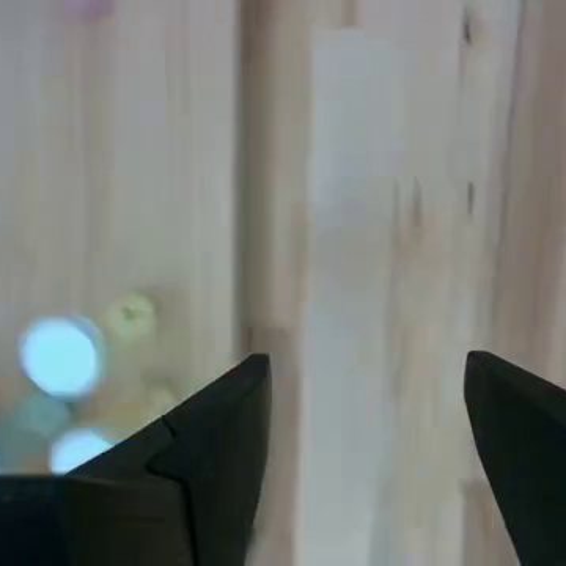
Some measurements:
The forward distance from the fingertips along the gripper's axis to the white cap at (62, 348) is 5.4 cm.
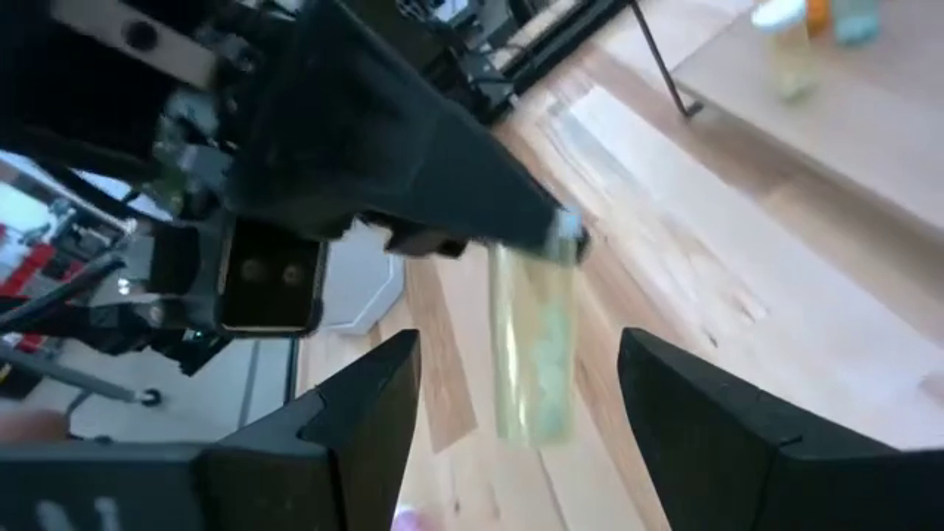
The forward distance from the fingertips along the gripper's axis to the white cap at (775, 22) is 21.4 cm.
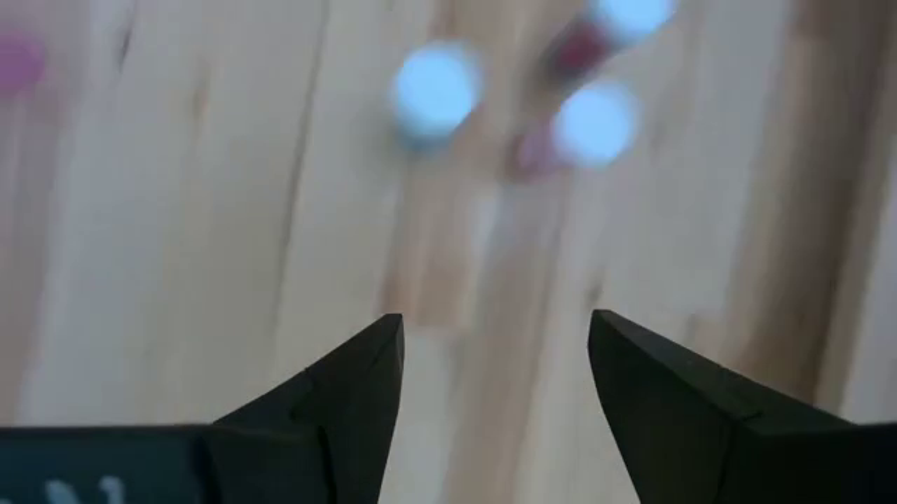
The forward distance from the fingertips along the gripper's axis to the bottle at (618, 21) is 7.5 cm.
